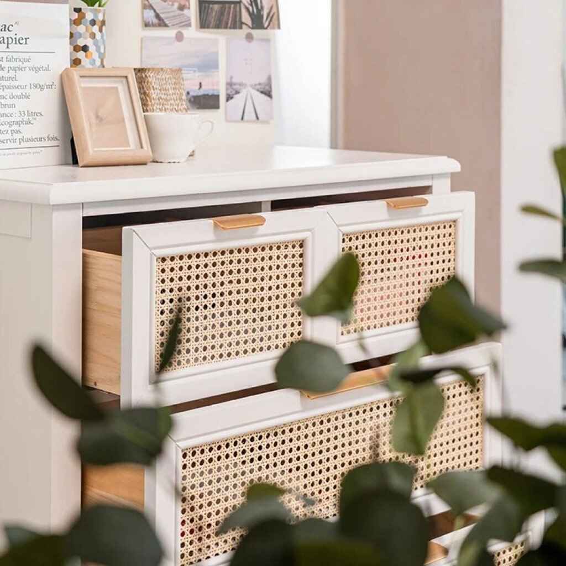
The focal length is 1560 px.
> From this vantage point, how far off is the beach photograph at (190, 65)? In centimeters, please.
287.7cm
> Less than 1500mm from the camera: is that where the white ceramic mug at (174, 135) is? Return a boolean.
False
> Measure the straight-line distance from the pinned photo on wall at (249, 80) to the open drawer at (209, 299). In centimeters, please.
88.0cm
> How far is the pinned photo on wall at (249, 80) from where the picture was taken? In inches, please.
117.3in
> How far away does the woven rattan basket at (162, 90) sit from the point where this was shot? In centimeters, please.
257.2cm
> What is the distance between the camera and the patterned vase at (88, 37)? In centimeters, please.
251.8cm
